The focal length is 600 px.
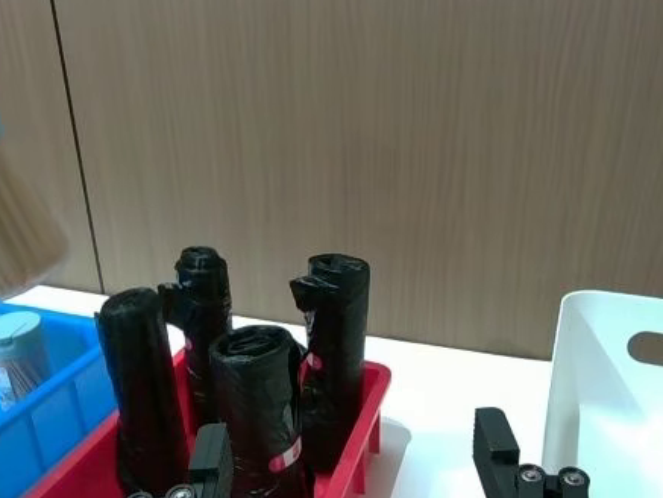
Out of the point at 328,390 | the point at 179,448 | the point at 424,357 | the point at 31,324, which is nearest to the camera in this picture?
the point at 179,448

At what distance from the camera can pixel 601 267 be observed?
1.844 feet

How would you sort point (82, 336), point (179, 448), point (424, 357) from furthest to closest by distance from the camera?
point (424, 357), point (82, 336), point (179, 448)

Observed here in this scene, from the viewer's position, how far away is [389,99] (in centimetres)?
56.8

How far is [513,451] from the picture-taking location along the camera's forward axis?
0.474 feet

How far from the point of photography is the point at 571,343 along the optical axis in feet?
1.64

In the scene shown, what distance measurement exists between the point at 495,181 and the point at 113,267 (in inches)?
18.64

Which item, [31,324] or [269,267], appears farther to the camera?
[269,267]

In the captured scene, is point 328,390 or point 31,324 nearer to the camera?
point 328,390

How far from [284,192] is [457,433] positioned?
0.30 metres

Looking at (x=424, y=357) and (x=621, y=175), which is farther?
(x=424, y=357)

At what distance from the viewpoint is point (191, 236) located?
2.275 ft

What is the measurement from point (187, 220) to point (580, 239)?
16.58 inches

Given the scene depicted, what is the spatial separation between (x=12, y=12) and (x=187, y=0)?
0.22m

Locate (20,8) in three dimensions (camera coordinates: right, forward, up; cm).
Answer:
(-34.3, 65.8, 26.6)

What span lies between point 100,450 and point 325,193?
33.0 centimetres

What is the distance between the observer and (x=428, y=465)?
47.3 cm

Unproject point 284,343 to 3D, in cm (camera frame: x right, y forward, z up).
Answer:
(-2.6, 33.0, -5.2)

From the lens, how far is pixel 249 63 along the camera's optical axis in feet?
1.96

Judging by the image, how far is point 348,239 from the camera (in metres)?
0.63

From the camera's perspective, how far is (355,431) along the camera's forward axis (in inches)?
15.90

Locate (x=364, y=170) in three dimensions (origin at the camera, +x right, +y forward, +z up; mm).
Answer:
(34, 601, 78)

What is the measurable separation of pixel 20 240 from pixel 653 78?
48.7cm
